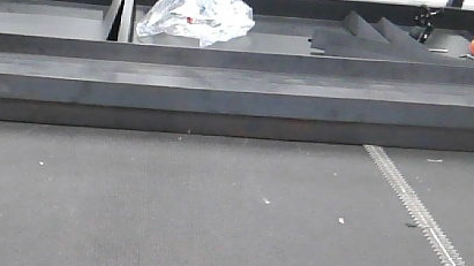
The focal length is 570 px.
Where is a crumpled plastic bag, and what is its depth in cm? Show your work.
Position in the image: (197, 14)
Opposite edges: (150, 9), (254, 24)
Span in the image = √((254 − 150)² + (24 − 9)²) = 105 px
True span ≈ 30.8 cm
Distance = focal length × true span ÷ span in the image = 570 × 30.8 ÷ 105 = 167.2 cm
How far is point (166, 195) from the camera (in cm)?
74.7
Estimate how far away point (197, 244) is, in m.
0.664
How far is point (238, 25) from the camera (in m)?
1.672
